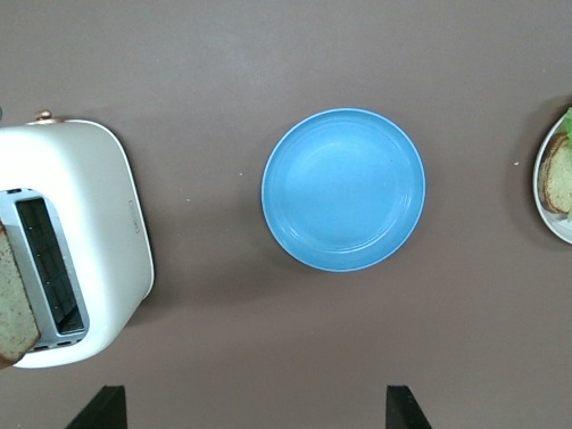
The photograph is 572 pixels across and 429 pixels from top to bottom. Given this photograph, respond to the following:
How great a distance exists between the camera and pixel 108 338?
41.3cm

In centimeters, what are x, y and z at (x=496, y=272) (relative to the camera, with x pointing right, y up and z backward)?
(28.5, -7.9, -59.2)

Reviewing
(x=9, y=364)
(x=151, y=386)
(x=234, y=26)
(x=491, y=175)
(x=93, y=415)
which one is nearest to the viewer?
(x=93, y=415)

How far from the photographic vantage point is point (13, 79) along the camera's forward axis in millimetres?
501

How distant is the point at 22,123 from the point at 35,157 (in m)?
0.183

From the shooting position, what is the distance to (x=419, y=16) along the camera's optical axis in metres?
0.515

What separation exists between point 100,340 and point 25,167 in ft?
0.552

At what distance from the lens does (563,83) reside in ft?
1.777

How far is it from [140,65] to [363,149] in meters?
0.277

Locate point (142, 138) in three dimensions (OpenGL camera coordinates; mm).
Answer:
(-170, 90, -525)

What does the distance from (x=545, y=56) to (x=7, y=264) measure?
620mm

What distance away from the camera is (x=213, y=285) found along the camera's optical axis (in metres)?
0.571

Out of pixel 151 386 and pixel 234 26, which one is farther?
pixel 151 386

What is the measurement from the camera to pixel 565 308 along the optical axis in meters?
0.610

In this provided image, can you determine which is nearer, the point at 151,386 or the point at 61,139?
the point at 61,139

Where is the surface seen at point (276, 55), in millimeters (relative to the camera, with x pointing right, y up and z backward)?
(-11, 184, -514)

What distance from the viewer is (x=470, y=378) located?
0.625 metres

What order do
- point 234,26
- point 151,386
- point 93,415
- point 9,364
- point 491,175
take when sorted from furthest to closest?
point 151,386, point 491,175, point 234,26, point 9,364, point 93,415

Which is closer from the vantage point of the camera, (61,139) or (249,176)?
(61,139)

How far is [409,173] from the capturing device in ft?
1.771

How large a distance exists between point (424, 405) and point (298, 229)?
0.329 m

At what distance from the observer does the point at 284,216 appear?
0.546m

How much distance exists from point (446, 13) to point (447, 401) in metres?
0.521
